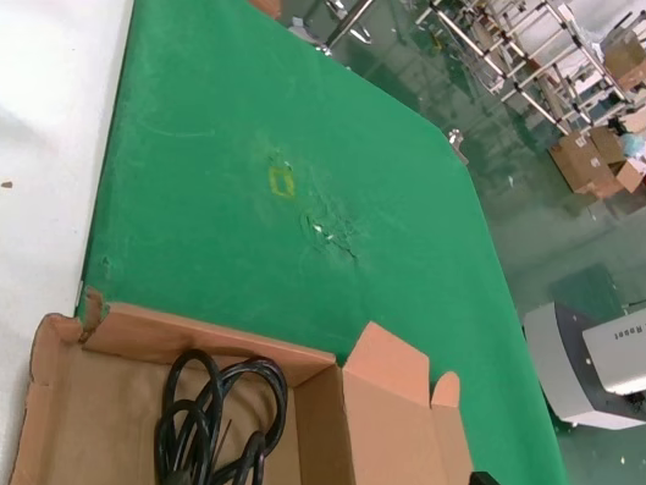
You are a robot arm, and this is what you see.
<question>Depth to the box near (630,66), please. (in centimeters) No need to be exact. Number only.</question>
<answer>408</answer>
<question>What is the longest measurement of the box near (630,66) in centimeters? No need to be exact. Number only.</question>
<answer>41</answer>
